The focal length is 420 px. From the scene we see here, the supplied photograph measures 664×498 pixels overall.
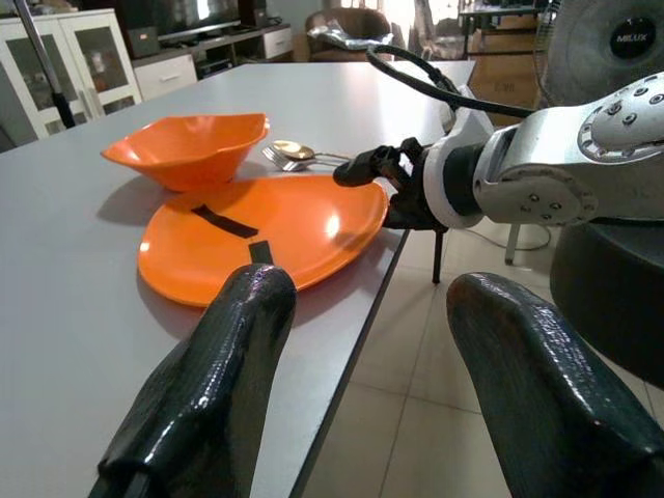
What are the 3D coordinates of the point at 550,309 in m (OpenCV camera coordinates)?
(0.039, 0.011, 0.076)

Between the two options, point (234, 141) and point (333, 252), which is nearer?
point (333, 252)

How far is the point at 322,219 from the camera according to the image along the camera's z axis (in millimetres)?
390

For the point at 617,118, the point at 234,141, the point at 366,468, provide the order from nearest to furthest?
the point at 617,118
the point at 234,141
the point at 366,468

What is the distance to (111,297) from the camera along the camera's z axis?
0.325 m

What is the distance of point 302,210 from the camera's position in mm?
410

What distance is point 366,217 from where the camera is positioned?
36.9cm

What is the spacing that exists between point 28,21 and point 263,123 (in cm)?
65.2

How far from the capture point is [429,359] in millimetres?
1044

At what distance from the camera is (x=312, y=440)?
0.215m

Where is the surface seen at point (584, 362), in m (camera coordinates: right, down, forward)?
(0.037, 0.017, 0.063)

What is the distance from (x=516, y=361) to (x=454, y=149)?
23.2 centimetres

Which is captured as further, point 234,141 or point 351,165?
point 234,141

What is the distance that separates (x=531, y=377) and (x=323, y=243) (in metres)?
0.294

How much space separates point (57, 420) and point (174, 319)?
8.9cm

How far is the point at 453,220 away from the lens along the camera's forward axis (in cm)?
28.6

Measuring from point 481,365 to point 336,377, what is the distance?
171 mm

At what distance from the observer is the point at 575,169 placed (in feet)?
0.670

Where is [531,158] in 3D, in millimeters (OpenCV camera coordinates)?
(102, -48, 219)

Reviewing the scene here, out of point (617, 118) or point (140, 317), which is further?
point (140, 317)

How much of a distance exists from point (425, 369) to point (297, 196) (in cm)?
73.1

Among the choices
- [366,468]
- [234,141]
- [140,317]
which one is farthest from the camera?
[366,468]

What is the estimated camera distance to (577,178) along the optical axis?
207mm
